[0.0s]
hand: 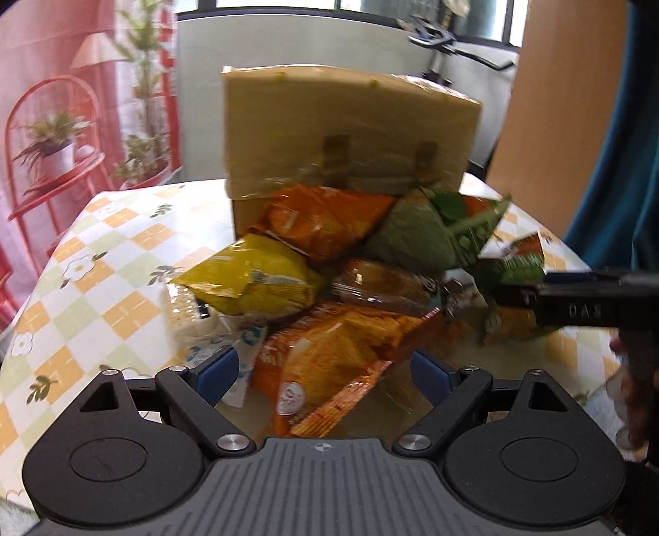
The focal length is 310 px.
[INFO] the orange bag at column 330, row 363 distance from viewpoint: 0.19 meters
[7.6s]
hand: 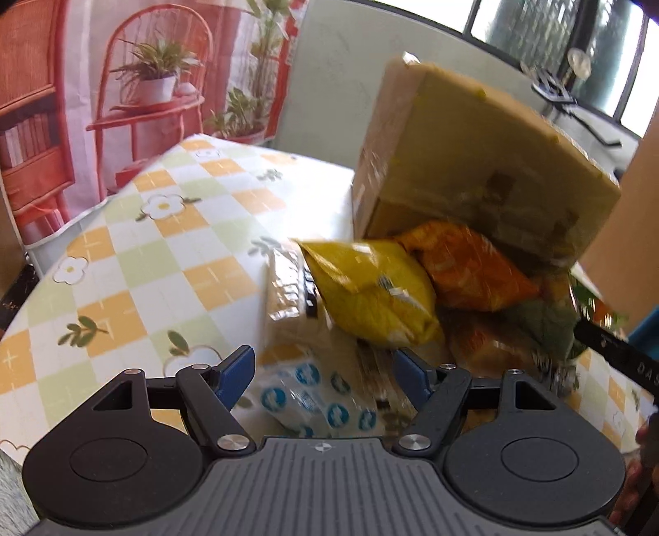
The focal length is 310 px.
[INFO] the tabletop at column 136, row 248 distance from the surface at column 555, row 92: 1.60 meters
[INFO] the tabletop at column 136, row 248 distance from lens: 0.24 meters
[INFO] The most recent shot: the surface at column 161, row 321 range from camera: 0.20 meters
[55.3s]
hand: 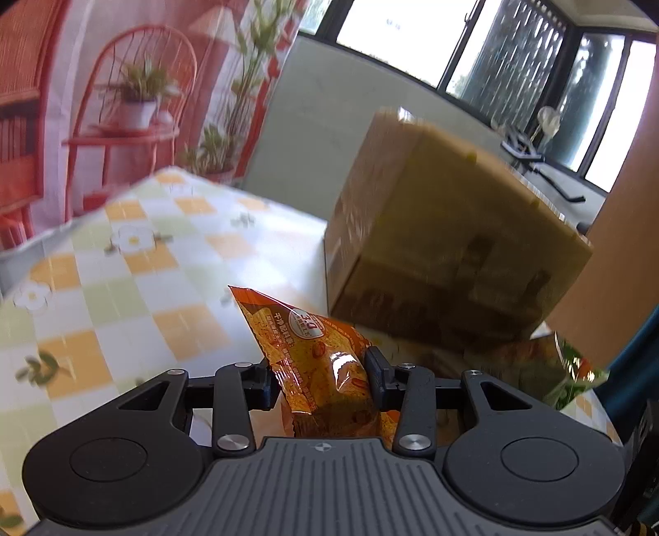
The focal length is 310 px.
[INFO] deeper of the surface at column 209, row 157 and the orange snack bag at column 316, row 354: The surface at column 209, row 157
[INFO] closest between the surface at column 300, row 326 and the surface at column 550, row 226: The surface at column 300, row 326
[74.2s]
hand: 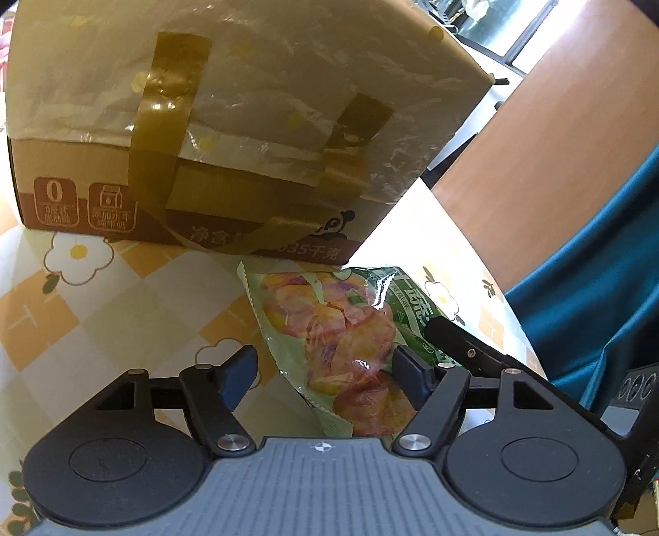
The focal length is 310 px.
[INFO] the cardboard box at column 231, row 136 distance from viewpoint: 0.12 meters
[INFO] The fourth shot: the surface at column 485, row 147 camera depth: 0.53 meters
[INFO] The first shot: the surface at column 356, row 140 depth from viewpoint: 0.27 meters
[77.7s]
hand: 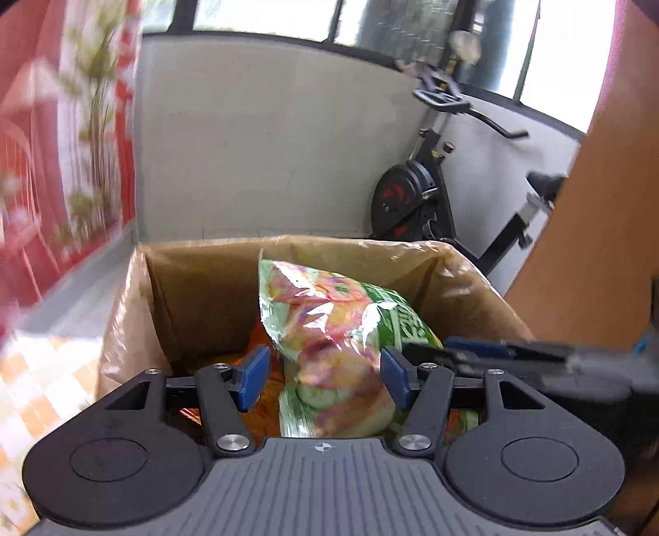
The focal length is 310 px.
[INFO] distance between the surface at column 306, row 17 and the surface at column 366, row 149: 0.73 meters
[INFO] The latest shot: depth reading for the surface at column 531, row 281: 0.50 meters
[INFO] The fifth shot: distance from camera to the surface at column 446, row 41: 1.23 meters
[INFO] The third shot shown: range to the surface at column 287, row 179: 1.45 meters
